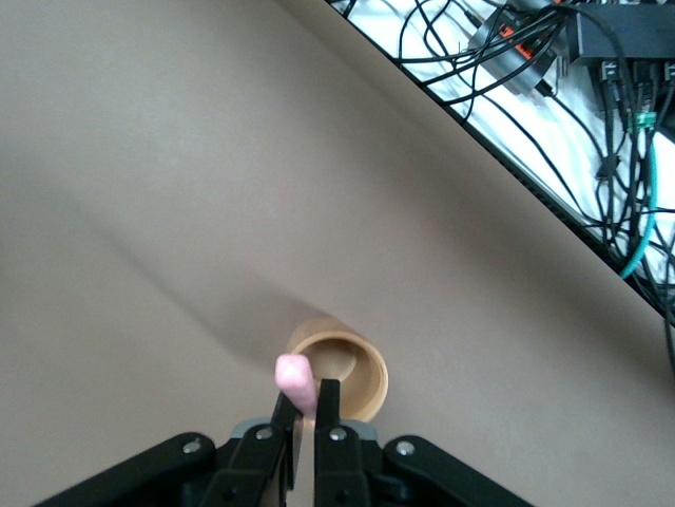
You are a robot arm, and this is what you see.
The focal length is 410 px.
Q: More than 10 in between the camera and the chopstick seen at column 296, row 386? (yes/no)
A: no
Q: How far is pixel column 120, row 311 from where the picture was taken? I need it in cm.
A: 41.5
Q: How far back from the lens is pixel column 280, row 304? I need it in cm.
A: 43.5
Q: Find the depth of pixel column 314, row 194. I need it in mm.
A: 445
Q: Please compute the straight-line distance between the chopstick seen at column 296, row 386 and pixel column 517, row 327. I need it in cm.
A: 39.9
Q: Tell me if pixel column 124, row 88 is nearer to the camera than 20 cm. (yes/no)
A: no
